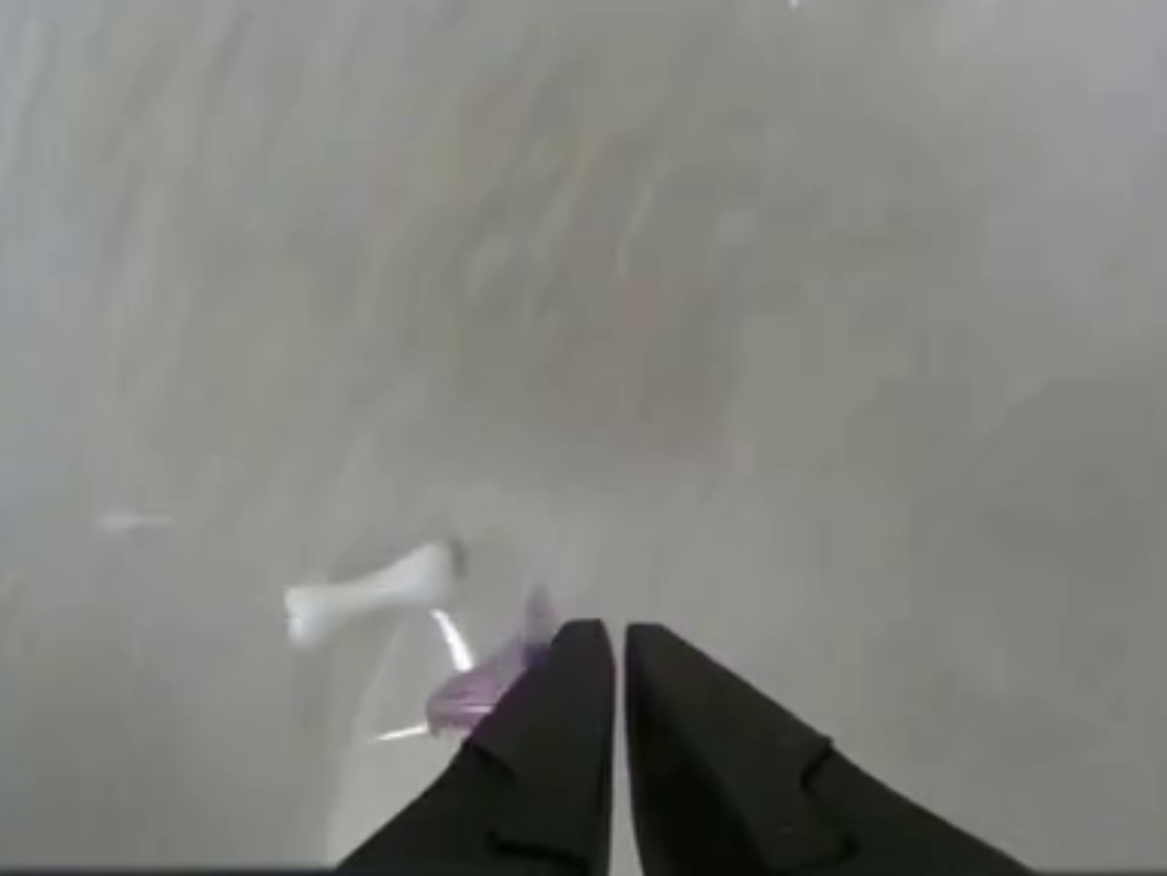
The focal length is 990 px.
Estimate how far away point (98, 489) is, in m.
0.135
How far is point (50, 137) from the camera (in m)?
0.118
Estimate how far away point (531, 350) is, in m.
0.127
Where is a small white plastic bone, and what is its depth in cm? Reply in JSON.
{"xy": [410, 586], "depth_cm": 14.0}
